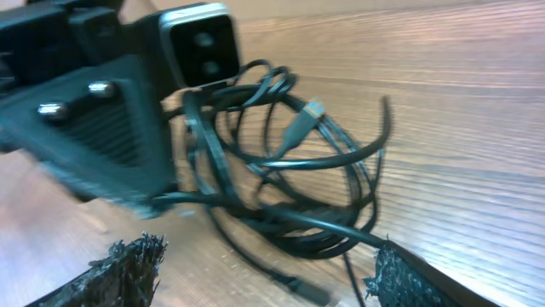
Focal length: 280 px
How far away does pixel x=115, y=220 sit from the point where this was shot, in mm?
471mm
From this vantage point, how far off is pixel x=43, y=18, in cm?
12.0cm
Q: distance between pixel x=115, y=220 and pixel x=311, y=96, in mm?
389mm
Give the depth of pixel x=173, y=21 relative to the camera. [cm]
15.4cm
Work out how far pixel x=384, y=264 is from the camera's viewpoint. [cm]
8.9cm
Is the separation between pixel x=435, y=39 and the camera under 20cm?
No
